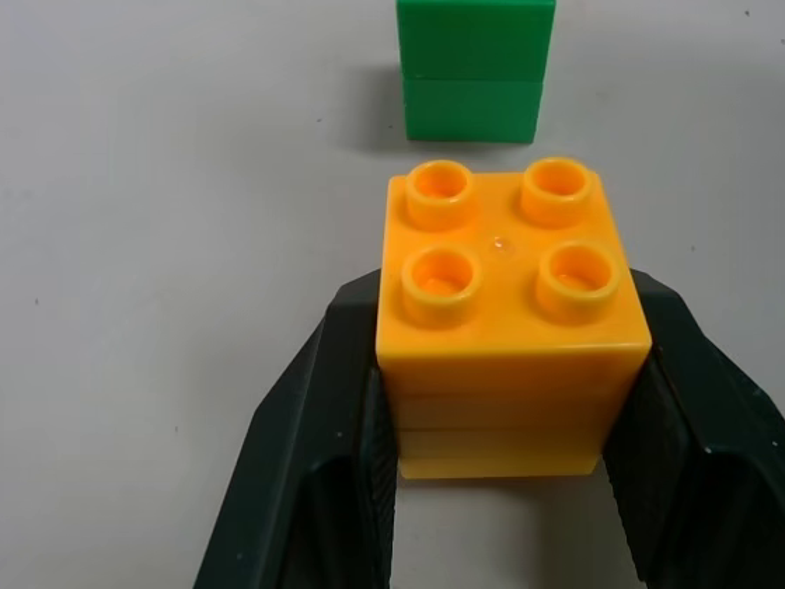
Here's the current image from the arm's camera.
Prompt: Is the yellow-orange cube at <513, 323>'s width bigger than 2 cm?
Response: Yes

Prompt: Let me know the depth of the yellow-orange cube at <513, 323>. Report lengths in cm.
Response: Around 6.7 cm

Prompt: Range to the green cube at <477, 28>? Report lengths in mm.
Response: Around 109 mm

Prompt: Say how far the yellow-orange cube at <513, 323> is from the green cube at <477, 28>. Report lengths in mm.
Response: Around 68 mm

